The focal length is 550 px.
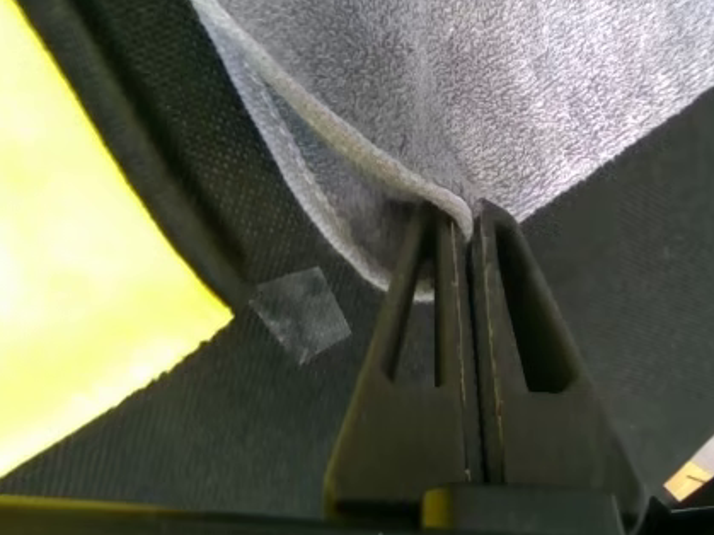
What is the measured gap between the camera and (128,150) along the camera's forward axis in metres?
0.112

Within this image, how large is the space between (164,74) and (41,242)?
0.042 meters

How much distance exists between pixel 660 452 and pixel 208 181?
21.4 centimetres

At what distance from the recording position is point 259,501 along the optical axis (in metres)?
0.152

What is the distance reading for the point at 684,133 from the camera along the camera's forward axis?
185 mm

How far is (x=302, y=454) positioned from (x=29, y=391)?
0.230 ft

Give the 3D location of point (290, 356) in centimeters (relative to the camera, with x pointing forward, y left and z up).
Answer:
(14.5, 1.7, -2.3)

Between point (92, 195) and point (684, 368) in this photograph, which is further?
point (684, 368)

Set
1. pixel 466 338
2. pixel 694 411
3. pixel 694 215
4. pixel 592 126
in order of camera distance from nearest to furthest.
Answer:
pixel 466 338 < pixel 592 126 < pixel 694 215 < pixel 694 411

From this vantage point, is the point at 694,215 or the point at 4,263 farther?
the point at 694,215

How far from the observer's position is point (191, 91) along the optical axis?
0.395ft

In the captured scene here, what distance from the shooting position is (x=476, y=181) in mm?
154

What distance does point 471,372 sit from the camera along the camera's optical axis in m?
0.091

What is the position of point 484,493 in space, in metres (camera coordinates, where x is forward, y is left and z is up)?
(0.071, -0.017, -0.030)

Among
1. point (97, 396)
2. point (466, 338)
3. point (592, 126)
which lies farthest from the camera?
point (592, 126)

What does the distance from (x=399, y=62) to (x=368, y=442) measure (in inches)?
3.76

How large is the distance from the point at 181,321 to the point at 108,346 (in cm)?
1.5

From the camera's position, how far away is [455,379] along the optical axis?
89mm

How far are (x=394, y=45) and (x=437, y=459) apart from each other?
0.100m

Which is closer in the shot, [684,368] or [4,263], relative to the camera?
[4,263]

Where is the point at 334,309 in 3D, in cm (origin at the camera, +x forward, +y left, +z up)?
(14.7, 0.6, -1.1)

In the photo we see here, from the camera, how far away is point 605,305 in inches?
7.42

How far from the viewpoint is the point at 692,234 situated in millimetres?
199
